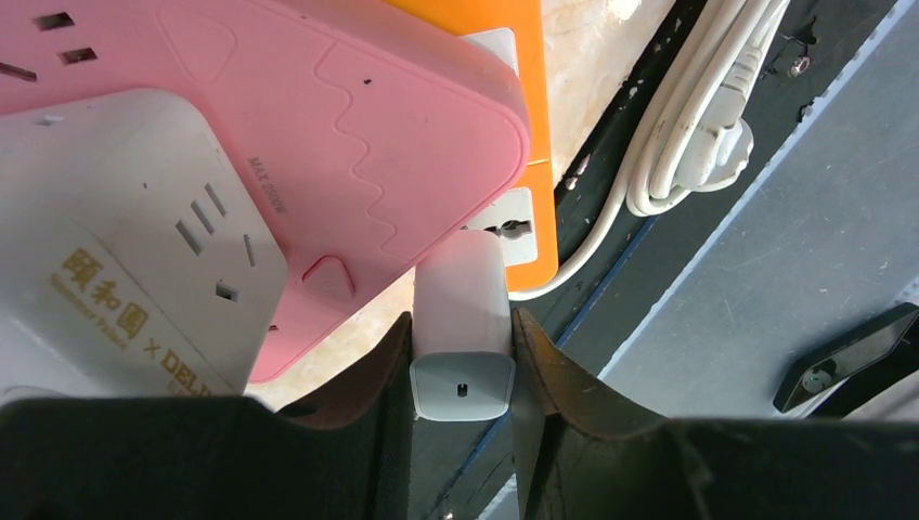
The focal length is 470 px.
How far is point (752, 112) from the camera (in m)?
0.231
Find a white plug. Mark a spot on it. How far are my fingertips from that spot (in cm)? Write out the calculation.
Where the fingertips would meet: pixel (467, 321), depth ≈ 14.9 cm
White plug: pixel (461, 371), depth ≈ 11.9 cm
Ahead = object depth − fingertip depth = 11.9 − 14.9 = -3.0 cm
Right of the fingertips ≈ -0.2 cm
Down from the fingertips ≈ 0.9 cm
Total distance = √(ahead² + right² + down²) = √((-3.0)² + (-0.2)² + 0.9²) = 3.1 cm
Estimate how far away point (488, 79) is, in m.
0.106
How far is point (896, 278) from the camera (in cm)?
44.1
